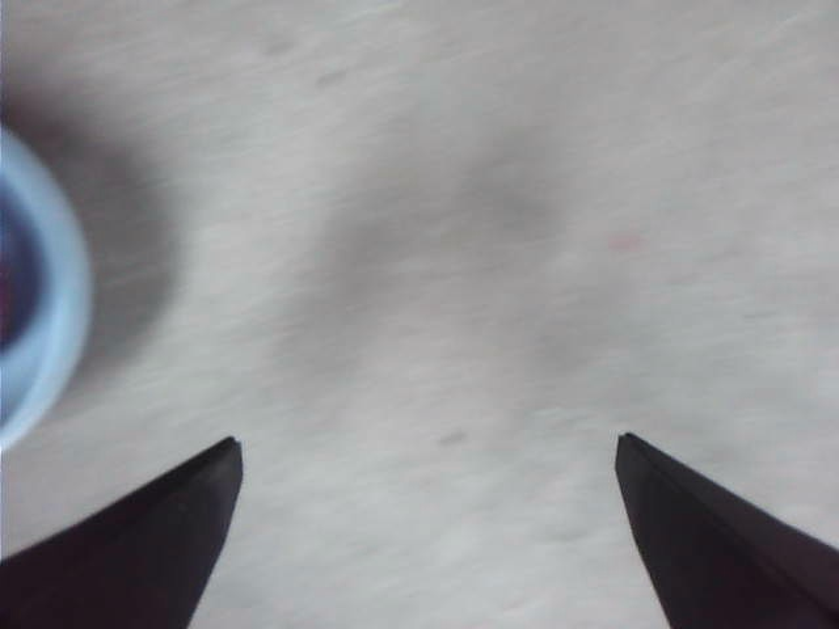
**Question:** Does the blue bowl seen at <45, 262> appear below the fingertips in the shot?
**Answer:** no

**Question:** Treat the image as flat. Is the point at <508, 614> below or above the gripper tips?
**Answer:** below

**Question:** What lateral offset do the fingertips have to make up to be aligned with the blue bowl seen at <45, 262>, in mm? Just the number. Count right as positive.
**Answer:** -131

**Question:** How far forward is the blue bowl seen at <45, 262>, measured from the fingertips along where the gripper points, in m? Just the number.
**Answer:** 0.089

